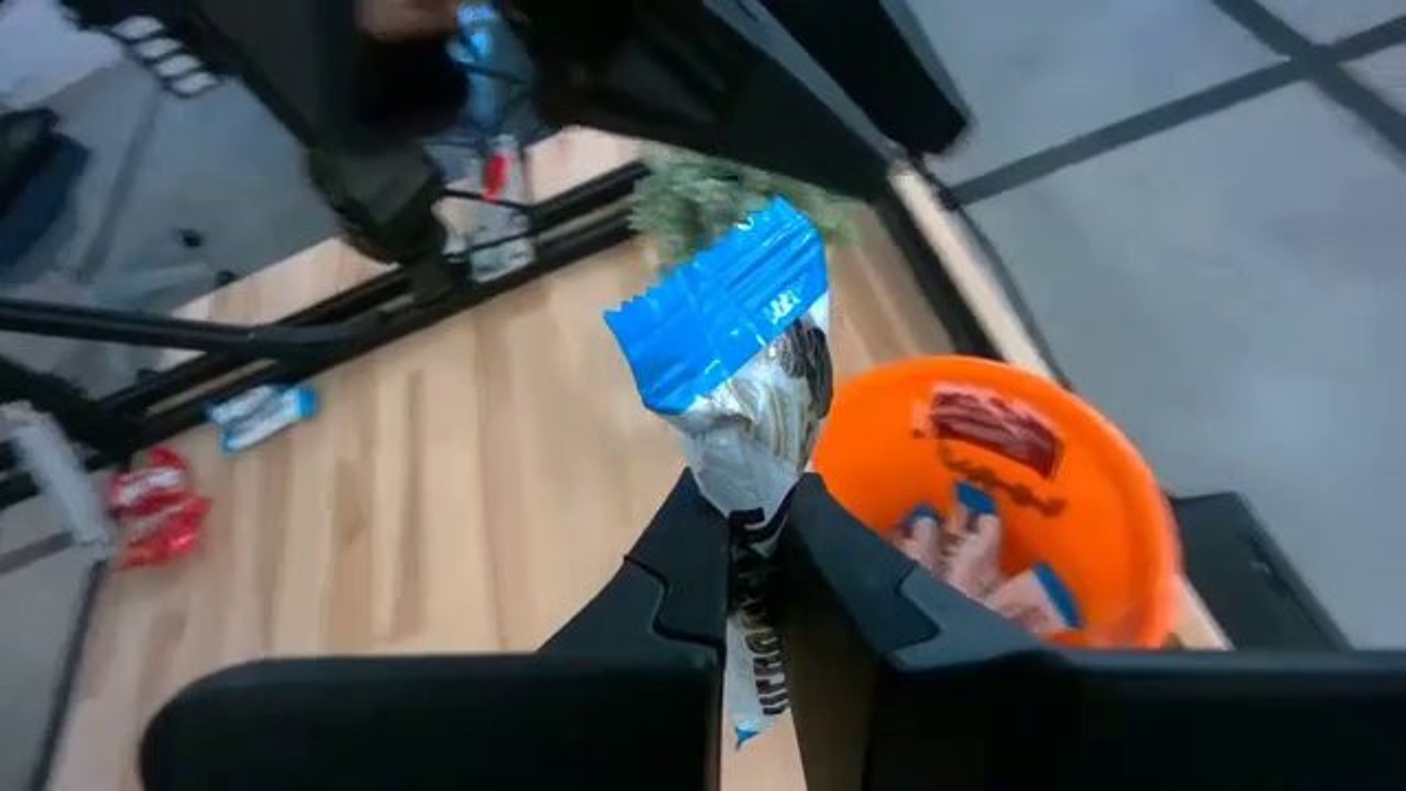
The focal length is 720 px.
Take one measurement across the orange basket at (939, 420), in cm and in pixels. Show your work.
Physical span ≈ 15.0 cm
Opposite edges: (847, 385), (1175, 586)
Span in pixels = √((1175 - 847)² + (586 - 385)²) = 385 px
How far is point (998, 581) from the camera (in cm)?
36.0
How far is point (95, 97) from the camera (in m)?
3.472
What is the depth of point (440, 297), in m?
0.640
